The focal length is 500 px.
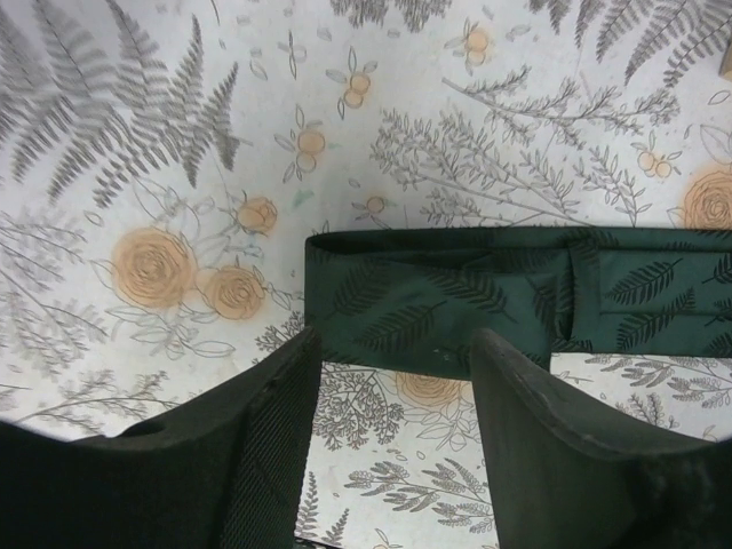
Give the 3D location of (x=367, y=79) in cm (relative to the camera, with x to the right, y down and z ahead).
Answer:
(0.1, -9.4, 23.9)

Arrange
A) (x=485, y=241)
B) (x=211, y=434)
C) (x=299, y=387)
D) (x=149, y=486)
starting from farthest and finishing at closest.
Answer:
1. (x=485, y=241)
2. (x=299, y=387)
3. (x=211, y=434)
4. (x=149, y=486)

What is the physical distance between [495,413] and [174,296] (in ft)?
0.60

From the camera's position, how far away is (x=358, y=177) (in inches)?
9.60

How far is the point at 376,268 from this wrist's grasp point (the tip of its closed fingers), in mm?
56

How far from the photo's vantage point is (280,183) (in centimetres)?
24.4

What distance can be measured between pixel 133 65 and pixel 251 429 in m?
0.22

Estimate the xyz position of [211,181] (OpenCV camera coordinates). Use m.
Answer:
(-0.074, -0.045, 0.244)

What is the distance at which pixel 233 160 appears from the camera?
0.24 meters

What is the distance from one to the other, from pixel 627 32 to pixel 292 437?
24.8cm

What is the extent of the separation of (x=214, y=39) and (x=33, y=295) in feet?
0.49

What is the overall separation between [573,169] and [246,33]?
0.17 m

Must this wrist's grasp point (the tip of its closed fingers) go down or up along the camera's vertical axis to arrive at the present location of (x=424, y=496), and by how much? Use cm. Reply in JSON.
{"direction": "down", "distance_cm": 9.9}

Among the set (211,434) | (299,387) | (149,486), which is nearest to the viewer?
(149,486)

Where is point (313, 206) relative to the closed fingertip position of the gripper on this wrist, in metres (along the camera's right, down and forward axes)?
(-0.034, -0.053, 0.096)

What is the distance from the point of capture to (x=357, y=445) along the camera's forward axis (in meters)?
0.26

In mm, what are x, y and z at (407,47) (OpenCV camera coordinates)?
(20, -109, 238)

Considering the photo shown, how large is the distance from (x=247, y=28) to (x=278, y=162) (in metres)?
0.06

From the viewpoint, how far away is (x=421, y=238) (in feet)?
0.79

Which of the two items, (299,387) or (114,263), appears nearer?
(299,387)

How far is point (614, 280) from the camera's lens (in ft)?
0.78

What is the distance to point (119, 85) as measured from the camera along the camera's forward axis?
0.24 metres

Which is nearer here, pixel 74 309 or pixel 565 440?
pixel 565 440

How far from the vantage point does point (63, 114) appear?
24.0 cm

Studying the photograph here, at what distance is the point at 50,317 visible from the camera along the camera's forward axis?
250 millimetres

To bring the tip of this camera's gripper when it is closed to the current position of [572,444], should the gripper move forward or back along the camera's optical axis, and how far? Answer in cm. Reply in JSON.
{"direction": "back", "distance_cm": 8.3}

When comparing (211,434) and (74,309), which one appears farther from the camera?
(74,309)
